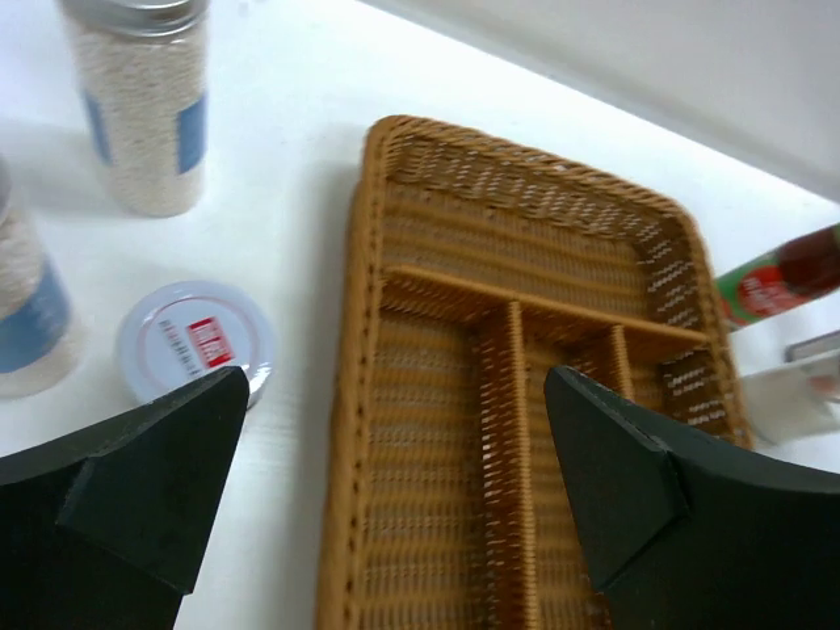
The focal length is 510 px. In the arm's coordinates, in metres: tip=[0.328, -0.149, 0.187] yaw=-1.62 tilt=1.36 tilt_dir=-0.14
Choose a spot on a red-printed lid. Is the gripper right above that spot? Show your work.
Red-printed lid: at (197, 327)
Where the gripper would land: (282, 474)
Offset right in the image ~ -0.057 m
Offset up in the image ~ 0.041 m
Image right, in the arm's axes = (cos(yaw), sin(yaw)) = (cos(-1.62), sin(-1.62)) = (-0.049, -0.999)
Image up, in the arm's axes = (-sin(yaw), cos(yaw)) = (0.999, -0.049)
Move = offset right * image right + offset up * image up = -0.057 * (-0.049, -0.999) + 0.041 * (0.999, -0.049) = (0.044, 0.055) m
New position = tip + move = (0.328, -0.149) + (0.044, 0.055) = (0.372, -0.094) m
Length of the move = sqrt(0.044**2 + 0.055**2) = 0.070 m
Lined up (within 0.02 m)? 0.070 >= 0.02, so no
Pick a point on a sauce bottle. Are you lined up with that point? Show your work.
Sauce bottle: at (794, 274)
Where the gripper would land: (282, 474)
Offset right in the image ~ 0.371 m
Offset up in the image ~ 0.163 m
Image right, in the arm's axes = (cos(yaw), sin(yaw)) = (cos(-1.62), sin(-1.62)) = (-0.049, -0.999)
Image up, in the arm's axes = (-sin(yaw), cos(yaw)) = (0.999, -0.049)
Move = offset right * image right + offset up * image up = 0.371 * (-0.049, -0.999) + 0.163 * (0.999, -0.049) = (0.145, -0.379) m
New position = tip + move = (0.328, -0.149) + (0.145, -0.379) = (0.473, -0.528) m
Length of the move = sqrt(0.145**2 + (-0.379)**2) = 0.406 m
Lined up (within 0.02 m)? 0.406 >= 0.02, so no
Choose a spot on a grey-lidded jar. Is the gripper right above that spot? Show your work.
Grey-lidded jar: at (138, 49)
Where the gripper would land: (282, 474)
Offset right in the image ~ -0.100 m
Offset up in the image ~ 0.145 m
Image right, in the arm's axes = (cos(yaw), sin(yaw)) = (cos(-1.62), sin(-1.62)) = (-0.049, -0.999)
Image up, in the arm's axes = (-sin(yaw), cos(yaw)) = (0.999, -0.049)
Move = offset right * image right + offset up * image up = -0.100 * (-0.049, -0.999) + 0.145 * (0.999, -0.049) = (0.150, 0.093) m
New position = tip + move = (0.328, -0.149) + (0.150, 0.093) = (0.478, -0.056) m
Length of the move = sqrt(0.150**2 + 0.093**2) = 0.176 m
Lined up (within 0.02 m)? 0.176 >= 0.02, so no
